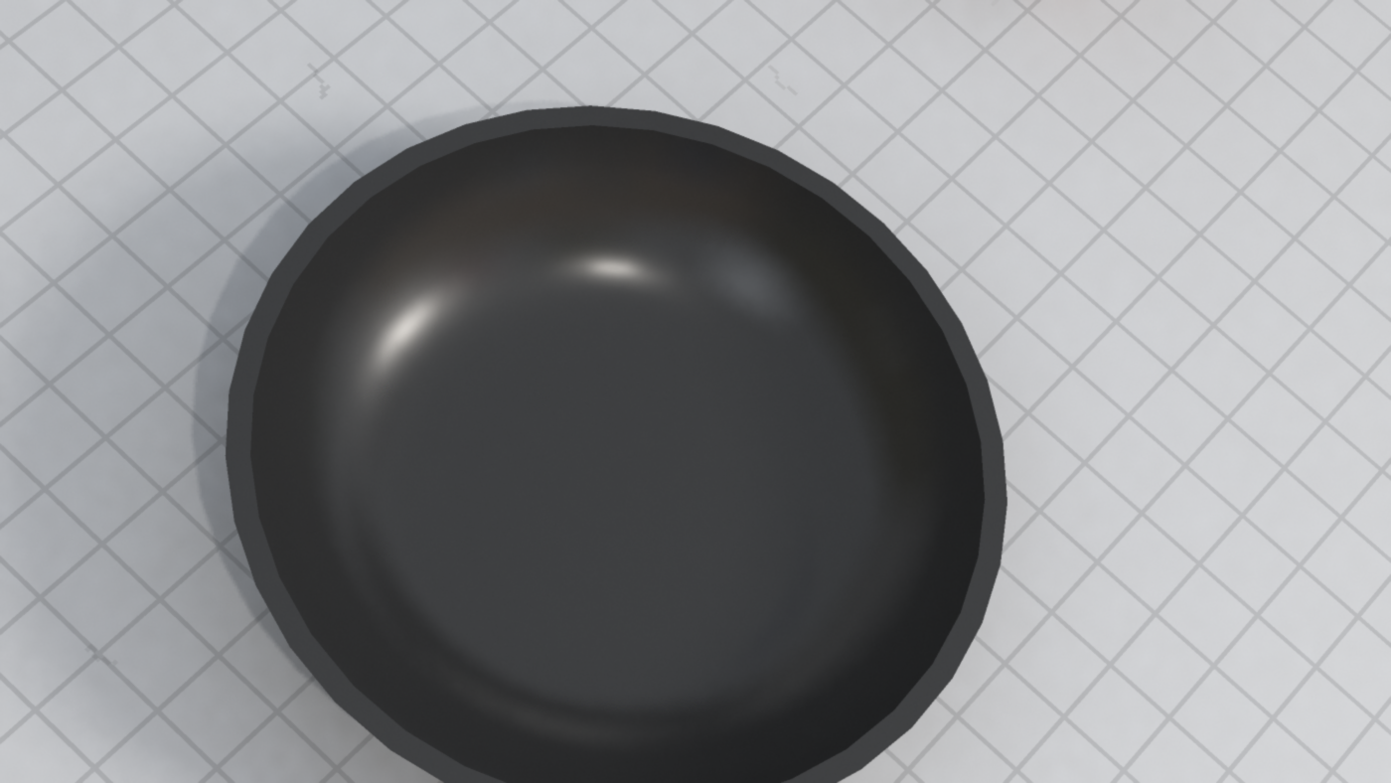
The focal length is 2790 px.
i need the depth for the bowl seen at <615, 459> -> Depth: 14.4 inches.
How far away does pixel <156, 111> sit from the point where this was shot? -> I'd estimate 14.9 inches.
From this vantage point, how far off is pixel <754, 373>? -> It's 14.8 inches away.
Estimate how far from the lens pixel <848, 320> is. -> 14.7 inches from the camera.
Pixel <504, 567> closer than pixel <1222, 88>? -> yes
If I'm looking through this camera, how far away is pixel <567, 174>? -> It's 14.6 inches away.
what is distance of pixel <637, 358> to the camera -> 14.7 inches from the camera.
